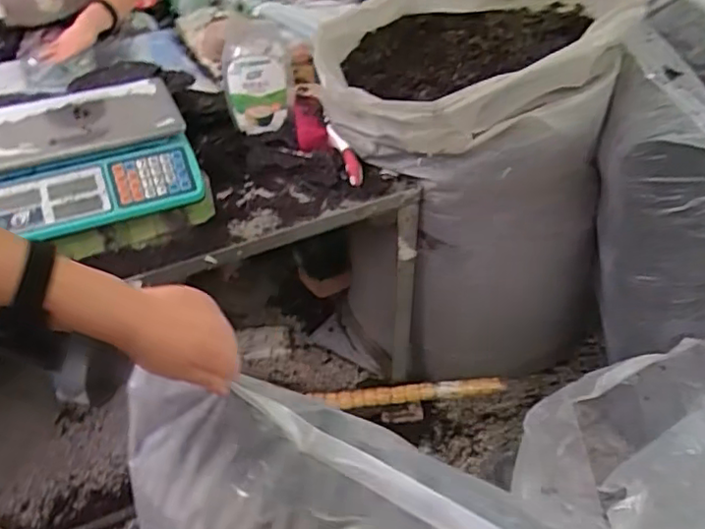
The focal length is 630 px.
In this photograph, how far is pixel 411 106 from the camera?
1003mm

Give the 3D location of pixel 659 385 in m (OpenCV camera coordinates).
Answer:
(0.580, 0.230, 1.235)

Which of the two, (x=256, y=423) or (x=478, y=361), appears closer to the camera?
(x=256, y=423)

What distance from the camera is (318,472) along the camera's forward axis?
49.5 centimetres

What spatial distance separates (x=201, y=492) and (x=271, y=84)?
0.933 m

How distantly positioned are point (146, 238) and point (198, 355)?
60.2 cm

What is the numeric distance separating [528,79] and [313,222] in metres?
0.430

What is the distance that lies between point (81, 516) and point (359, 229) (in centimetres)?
92.0

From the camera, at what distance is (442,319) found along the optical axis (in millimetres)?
1406

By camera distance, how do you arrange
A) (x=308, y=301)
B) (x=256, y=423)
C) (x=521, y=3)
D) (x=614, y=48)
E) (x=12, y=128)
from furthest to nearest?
(x=308, y=301) → (x=521, y=3) → (x=614, y=48) → (x=12, y=128) → (x=256, y=423)

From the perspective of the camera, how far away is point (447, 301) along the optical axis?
4.477 feet

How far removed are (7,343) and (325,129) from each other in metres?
0.888

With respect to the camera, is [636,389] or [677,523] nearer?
[677,523]

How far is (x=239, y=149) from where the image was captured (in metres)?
1.209

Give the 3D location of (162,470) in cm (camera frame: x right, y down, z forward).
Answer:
(-16.2, 17.5, 52.7)

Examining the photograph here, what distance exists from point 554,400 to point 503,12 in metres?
0.854

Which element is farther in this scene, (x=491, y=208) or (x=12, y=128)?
(x=491, y=208)

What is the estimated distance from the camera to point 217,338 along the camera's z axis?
49.2cm

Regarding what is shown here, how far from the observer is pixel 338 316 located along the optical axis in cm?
170.8

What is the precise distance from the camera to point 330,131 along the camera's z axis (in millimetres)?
1258

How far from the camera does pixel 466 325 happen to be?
1.417m

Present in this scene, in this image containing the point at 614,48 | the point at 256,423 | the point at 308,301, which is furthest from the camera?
the point at 308,301

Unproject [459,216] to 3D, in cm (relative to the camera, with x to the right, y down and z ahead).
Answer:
(19.7, -8.8, 118.0)
